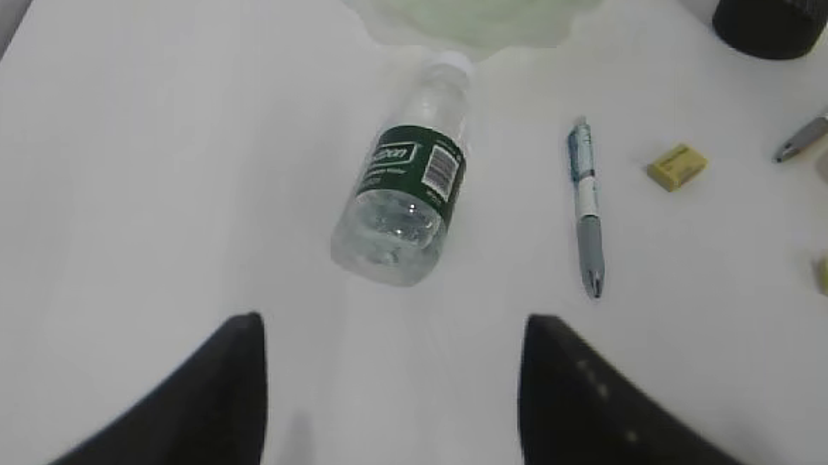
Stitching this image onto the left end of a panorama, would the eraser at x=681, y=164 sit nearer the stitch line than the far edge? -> Yes
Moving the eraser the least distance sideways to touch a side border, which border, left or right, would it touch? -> Right
